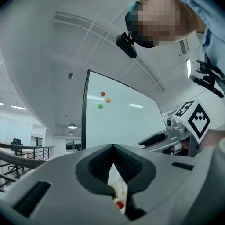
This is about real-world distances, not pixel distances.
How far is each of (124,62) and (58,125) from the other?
562.7 centimetres

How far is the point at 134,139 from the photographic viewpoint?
419 mm

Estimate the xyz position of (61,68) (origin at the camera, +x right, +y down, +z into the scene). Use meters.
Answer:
(-1.767, -1.525, 1.727)

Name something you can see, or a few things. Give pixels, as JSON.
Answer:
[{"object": "whiteboard box", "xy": [119, 186]}, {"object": "round red knob", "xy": [120, 204]}]

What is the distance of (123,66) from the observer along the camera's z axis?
2135 millimetres

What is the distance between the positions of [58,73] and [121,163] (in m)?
3.025

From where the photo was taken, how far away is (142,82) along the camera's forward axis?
9.453 feet

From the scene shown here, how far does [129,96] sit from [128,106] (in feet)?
0.483

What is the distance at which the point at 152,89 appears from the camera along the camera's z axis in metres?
3.336

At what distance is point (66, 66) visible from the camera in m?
1.722

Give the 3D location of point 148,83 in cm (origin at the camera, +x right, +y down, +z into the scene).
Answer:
(181.0, -146.3, 296.3)

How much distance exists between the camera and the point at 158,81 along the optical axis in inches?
105.73

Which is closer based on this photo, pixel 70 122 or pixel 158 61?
pixel 158 61

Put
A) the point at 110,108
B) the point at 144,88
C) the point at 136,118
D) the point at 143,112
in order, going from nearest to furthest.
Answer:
the point at 110,108, the point at 136,118, the point at 143,112, the point at 144,88

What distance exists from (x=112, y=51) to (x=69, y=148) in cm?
643.0

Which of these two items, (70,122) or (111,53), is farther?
(70,122)

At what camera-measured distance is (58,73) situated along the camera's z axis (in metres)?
1.843

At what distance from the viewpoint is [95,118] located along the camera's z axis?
13.26 inches
